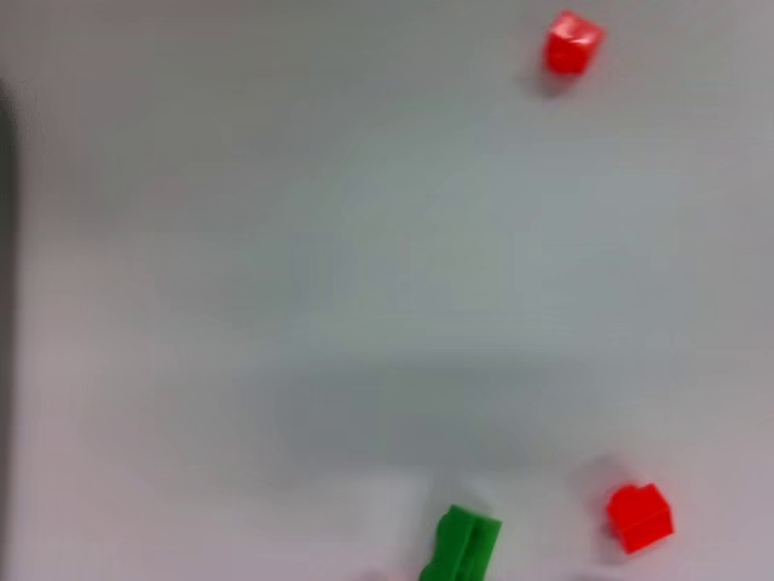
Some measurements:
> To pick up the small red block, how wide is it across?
Approx. 0.7 in
